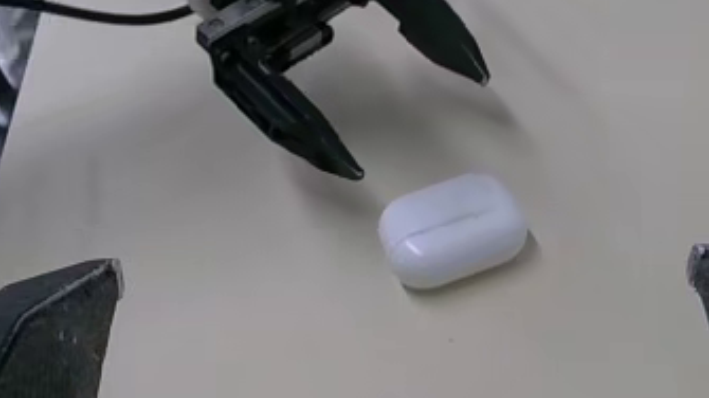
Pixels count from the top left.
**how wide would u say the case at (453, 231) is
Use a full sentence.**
The width across the case at (453, 231) works out to 0.054 meters.

